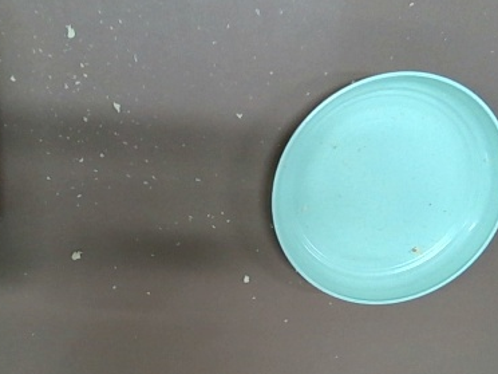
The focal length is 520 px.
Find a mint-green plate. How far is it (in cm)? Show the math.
Pixel: (395, 174)
Opposite edges: (391, 74), (391, 302)
Apparent size = 302 − 74 = 228 px
True size ≈ 19.9 cm
Depth = focal length × true size ÷ apparent size = 520 × 19.9 ÷ 228 = 45.4 cm
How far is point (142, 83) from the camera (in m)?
0.41
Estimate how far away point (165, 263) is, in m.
0.46
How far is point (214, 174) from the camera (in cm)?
43.6
